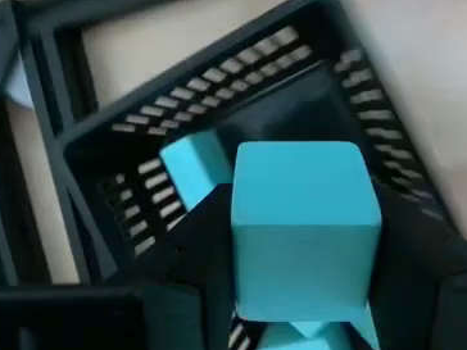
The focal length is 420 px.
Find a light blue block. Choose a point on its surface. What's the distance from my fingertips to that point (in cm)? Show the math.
Where the fingertips would meet: at (290, 204), depth ≈ 11.0 cm
Light blue block: at (305, 214), depth ≈ 8.2 cm
Ahead = object depth - fingertip depth = 8.2 - 11.0 = -2.8 cm
Right of the fingertips ≈ 0.1 cm
Down from the fingertips ≈ -0.3 cm
Straight-line distance = √(ahead² + right² + down²) = √((-2.8)² + 0.1² + (-0.3)²) = 2.8 cm
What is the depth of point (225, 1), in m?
0.18
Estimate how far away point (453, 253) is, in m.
0.07
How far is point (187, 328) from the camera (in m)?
0.06
